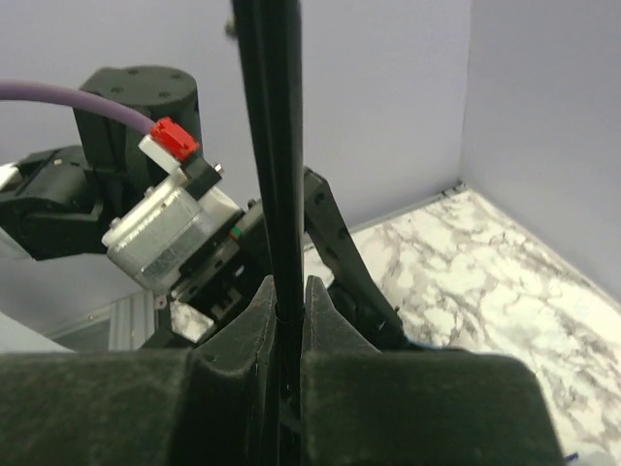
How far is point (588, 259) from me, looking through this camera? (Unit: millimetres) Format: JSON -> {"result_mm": 636}
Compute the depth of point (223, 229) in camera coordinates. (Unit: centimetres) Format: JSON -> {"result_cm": 20.8}
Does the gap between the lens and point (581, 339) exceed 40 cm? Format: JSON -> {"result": true}
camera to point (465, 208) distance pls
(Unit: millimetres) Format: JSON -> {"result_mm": 825}
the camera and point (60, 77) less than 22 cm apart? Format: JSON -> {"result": false}
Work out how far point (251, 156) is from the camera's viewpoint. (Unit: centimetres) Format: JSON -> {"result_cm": 69.7}
